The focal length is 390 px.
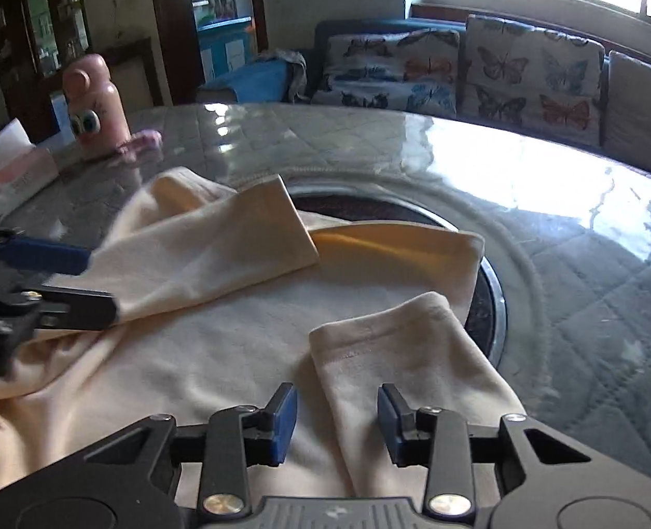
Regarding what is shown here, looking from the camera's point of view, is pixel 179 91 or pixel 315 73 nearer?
pixel 315 73

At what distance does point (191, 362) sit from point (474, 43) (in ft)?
5.559

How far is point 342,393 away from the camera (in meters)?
0.153

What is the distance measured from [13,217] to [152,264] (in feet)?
1.132

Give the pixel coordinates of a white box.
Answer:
(15, 168)

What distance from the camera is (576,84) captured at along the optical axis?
1222mm

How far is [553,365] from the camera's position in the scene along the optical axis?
0.177 metres

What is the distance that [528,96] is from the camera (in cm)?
133.0

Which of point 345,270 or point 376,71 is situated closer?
point 345,270

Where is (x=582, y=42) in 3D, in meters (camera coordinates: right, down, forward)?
(1.036, -0.951, 1.138)

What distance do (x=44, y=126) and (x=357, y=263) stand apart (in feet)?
14.167

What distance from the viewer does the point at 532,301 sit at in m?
0.216

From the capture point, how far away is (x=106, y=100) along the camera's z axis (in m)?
0.446

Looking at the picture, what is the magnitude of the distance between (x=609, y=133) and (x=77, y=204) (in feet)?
5.839

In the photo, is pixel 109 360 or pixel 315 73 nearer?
pixel 109 360

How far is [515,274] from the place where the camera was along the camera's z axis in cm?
23.6

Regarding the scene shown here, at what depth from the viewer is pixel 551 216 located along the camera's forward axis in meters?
0.287

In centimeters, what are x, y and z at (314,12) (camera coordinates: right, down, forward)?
(-6.8, -134.7, 174.7)
